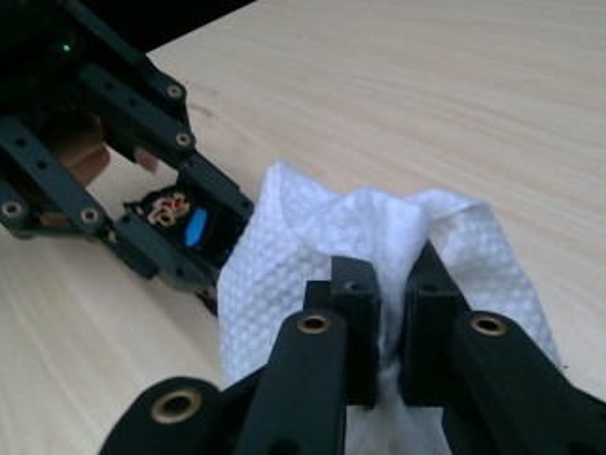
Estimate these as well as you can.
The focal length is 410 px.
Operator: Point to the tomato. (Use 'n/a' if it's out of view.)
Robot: n/a
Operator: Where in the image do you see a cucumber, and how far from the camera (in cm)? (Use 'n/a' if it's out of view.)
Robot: n/a
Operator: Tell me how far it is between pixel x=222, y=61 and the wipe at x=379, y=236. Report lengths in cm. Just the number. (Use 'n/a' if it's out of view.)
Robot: 39.0
